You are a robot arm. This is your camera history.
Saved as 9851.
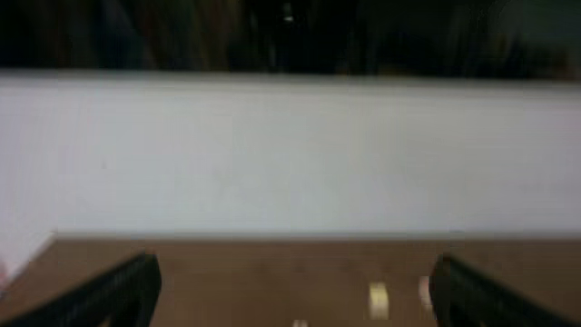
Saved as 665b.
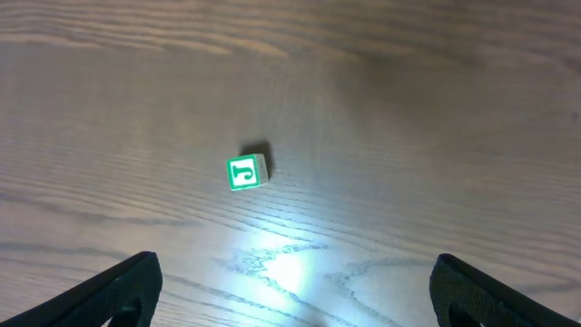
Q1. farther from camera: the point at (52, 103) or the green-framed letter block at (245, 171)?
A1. point at (52, 103)

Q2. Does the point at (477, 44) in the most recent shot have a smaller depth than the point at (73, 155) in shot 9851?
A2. Yes

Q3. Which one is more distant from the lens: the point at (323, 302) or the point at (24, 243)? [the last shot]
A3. point at (24, 243)

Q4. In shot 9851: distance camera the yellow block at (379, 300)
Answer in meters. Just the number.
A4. 0.590

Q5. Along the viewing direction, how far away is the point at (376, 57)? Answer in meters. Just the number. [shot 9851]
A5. 0.675

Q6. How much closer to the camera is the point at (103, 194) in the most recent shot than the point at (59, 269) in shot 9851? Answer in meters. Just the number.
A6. 0.317

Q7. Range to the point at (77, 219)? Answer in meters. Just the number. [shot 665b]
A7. 0.340

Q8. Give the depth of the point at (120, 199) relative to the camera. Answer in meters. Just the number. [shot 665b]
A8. 0.329

